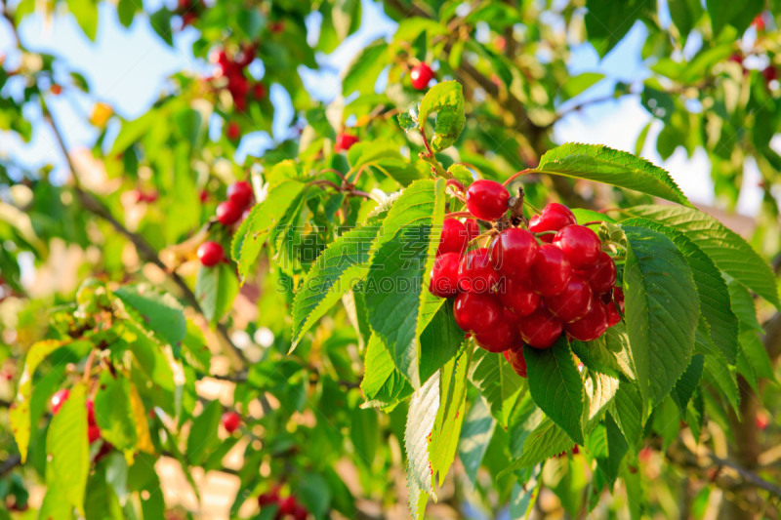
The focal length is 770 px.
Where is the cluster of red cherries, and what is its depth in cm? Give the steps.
Location: (524, 278)
Edges: (440, 243), (620, 315)
Size in the image = √((620 − 440)² + (315 − 243)²) = 194 px
Physical size ≈ 8.5 cm
Depth = focal length × physical size ÷ size in the image = 770 × 8.5 ÷ 194 = 33.7 cm
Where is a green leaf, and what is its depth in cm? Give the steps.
Location: (406, 272)
Edges: (396, 366), (418, 180)
Size in the image = √((418 − 396)² + (366 − 180)²) = 187 px
Physical size ≈ 7.6 cm
Depth = focal length × physical size ÷ size in the image = 770 × 7.6 ÷ 187 = 31.3 cm
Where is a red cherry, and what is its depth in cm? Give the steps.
Location: (550, 271)
Edges: (547, 296), (553, 245)
Size in the image = √((553 − 547)² + (296 − 245)²) = 51 px
Physical size ≈ 2.1 cm
Depth = focal length × physical size ÷ size in the image = 770 × 2.1 ÷ 51 = 31.7 cm
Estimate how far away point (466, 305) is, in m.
0.33
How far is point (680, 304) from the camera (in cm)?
30.9
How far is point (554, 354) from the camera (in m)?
0.35
